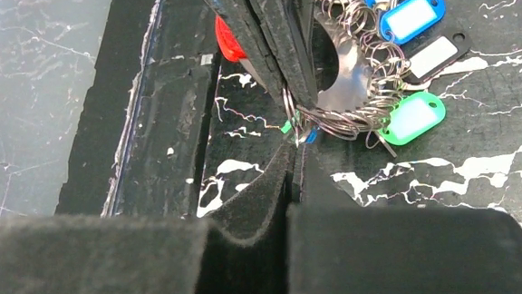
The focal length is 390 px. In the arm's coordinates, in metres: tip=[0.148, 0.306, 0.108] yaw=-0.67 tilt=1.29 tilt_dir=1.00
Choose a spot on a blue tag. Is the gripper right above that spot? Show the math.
Blue tag: pixel (420, 12)
Where the gripper would land: (353, 193)
Gap right in the picture ≈ 0.051 m
Gap up in the picture ≈ 0.104 m
Picture right, in the arm's axes = (cos(yaw), sin(yaw)) = (cos(-0.67), sin(-0.67)) = (0.784, -0.621)
Picture up, in the arm's axes = (-sin(yaw), cos(yaw)) = (0.621, 0.784)
Move = gap right × picture right + gap up × picture up = 0.051 × (0.784, -0.621) + 0.104 × (0.621, 0.784) = (0.105, 0.050) m
Goal = tip + move = (0.148, 0.306) + (0.105, 0.050) = (0.253, 0.356) m
Length of the move = √(0.105² + 0.050²) = 0.116 m
Lined up (within 0.02 m)? 0.116 ≥ 0.02, so no
